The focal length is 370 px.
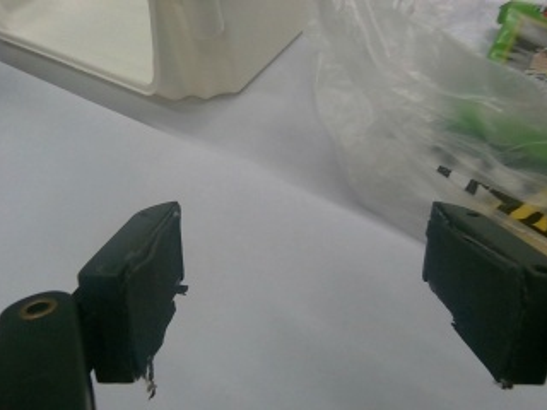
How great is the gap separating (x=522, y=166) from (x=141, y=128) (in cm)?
21.5

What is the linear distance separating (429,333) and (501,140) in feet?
0.277

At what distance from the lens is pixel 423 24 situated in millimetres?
147

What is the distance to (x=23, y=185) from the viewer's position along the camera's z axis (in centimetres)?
22.4

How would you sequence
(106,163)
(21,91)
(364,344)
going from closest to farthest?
(364,344) < (106,163) < (21,91)

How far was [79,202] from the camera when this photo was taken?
0.213 meters

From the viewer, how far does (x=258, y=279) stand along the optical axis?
0.177 meters

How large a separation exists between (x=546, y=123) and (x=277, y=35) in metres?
0.188

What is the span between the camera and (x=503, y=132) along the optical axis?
0.142 meters

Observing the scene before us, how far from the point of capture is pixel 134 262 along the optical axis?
0.070 m

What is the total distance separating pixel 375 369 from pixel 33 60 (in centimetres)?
33.9

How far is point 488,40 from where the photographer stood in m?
0.267

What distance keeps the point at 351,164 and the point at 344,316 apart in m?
0.082

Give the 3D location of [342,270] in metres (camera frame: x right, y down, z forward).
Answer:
(0.033, 0.031, 0.176)

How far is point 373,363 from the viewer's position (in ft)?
0.499

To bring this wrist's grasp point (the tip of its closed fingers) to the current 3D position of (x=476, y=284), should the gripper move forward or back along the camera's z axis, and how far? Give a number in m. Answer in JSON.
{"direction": "back", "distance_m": 0.036}

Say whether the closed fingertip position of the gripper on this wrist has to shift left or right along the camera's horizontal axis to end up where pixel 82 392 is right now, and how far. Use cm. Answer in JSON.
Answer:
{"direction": "left", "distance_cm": 3.4}

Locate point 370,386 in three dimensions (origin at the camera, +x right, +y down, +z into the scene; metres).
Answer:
(0.038, 0.072, 0.147)

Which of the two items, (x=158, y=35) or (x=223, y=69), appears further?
(x=223, y=69)

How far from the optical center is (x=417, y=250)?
17.9 cm

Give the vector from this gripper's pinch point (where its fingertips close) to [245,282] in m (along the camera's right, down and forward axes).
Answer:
(-0.022, 0.031, 0.064)

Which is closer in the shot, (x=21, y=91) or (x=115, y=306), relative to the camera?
(x=115, y=306)

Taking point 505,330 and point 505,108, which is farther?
point 505,108

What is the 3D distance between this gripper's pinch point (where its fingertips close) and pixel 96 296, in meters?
0.062

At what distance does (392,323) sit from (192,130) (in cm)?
16.5

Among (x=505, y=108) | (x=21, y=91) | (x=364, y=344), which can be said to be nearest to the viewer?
(x=505, y=108)

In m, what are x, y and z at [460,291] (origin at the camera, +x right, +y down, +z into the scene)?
(0.041, 0.019, 0.082)
